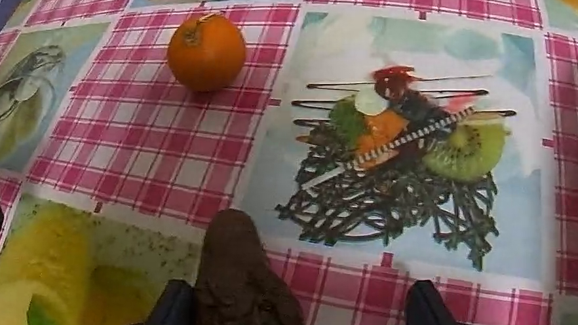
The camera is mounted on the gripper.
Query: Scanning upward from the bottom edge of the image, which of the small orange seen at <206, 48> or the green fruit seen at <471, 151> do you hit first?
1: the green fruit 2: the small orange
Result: 1
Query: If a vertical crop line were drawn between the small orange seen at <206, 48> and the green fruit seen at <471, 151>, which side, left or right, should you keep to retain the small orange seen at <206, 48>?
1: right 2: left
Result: 2
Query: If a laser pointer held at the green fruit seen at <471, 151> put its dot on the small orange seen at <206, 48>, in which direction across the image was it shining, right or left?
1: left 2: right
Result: 1
